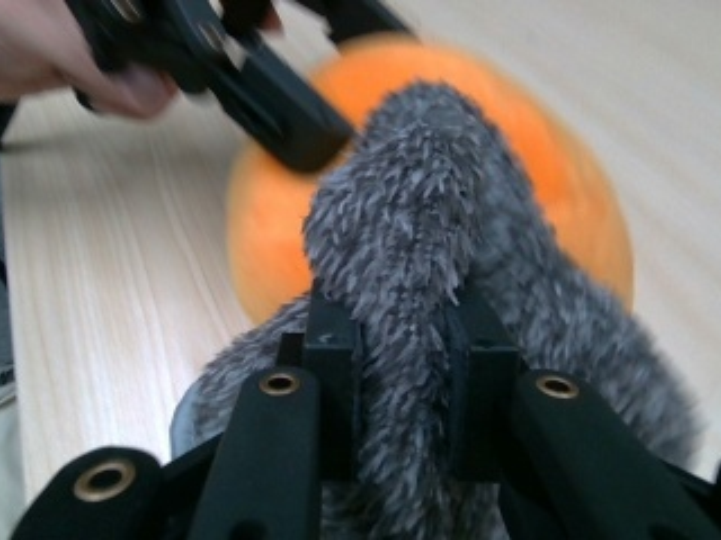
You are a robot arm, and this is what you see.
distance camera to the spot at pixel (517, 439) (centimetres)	6.8
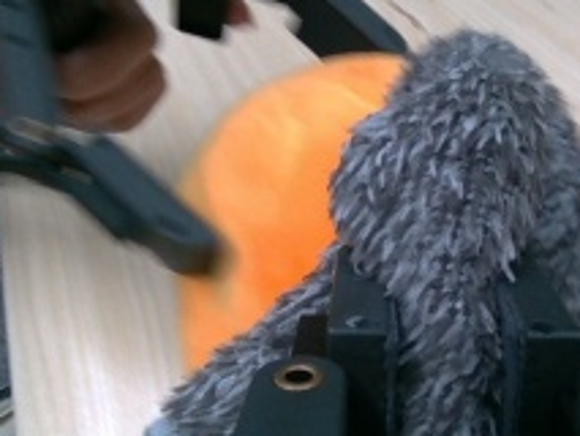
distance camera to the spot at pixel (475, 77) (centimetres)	9.0
